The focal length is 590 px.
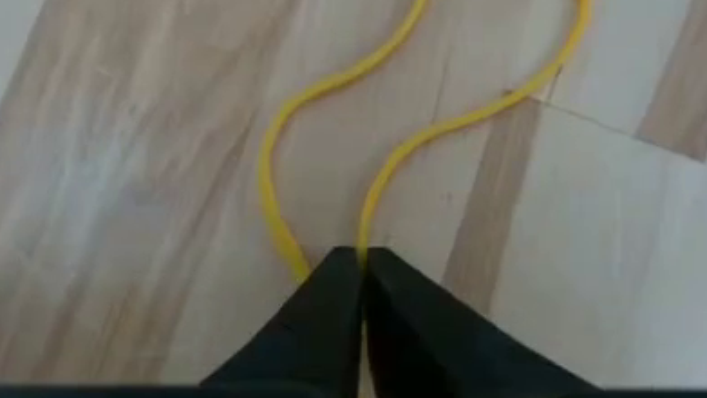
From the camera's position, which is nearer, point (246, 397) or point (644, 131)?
point (246, 397)

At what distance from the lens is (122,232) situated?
95mm

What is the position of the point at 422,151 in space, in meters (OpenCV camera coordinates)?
(0.012, -0.008, 0.101)

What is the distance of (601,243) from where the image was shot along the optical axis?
4.09 inches

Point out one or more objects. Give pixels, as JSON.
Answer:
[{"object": "yellow rubber band", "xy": [454, 80]}]

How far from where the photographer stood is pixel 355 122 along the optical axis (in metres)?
0.100

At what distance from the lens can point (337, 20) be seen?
0.100m

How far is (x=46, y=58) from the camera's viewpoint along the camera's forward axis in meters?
0.094

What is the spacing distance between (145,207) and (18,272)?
0.076 ft

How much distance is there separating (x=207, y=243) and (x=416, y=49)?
0.049 meters

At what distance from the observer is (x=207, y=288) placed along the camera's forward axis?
0.315 feet

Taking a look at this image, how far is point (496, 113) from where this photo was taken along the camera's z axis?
0.336ft

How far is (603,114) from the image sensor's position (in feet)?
0.343

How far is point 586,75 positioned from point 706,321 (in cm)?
4.7

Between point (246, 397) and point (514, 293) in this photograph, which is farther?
point (514, 293)

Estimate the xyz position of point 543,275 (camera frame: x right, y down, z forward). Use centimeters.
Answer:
(3.2, 1.3, 10.3)

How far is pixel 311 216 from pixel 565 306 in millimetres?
46
